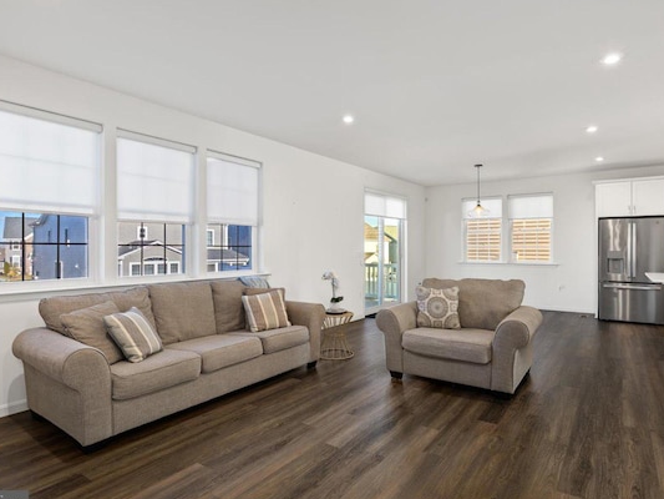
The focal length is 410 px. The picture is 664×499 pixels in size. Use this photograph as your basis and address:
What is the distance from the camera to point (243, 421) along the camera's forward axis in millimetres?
3028

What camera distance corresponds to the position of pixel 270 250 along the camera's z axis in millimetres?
5341

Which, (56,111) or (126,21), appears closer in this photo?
(126,21)

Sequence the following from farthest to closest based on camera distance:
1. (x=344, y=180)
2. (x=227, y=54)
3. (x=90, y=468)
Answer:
1. (x=344, y=180)
2. (x=227, y=54)
3. (x=90, y=468)

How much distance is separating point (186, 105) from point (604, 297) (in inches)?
276

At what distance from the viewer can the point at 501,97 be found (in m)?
3.82

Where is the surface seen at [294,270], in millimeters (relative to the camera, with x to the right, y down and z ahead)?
(-515, 289, 5687)

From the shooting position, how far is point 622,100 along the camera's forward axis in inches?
151

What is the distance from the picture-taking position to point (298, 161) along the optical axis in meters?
5.83

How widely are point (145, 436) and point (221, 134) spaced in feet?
10.6

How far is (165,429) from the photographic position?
114 inches

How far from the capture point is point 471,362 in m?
3.46

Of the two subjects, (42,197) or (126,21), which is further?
(42,197)

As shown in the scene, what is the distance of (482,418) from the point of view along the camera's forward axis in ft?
9.91

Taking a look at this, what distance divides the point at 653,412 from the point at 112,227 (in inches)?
187

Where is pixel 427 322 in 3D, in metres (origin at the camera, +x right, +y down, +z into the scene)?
(0.97, 0.73, 4.07)

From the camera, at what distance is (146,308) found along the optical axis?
11.4 feet

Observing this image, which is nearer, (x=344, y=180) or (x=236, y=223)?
(x=236, y=223)

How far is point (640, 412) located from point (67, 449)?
13.3 ft

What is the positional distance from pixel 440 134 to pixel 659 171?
15.0 feet

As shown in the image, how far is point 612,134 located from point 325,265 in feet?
13.5

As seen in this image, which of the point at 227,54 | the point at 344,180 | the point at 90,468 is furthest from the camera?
the point at 344,180

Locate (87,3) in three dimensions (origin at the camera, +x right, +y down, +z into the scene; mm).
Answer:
(-1428, -1440, 2437)
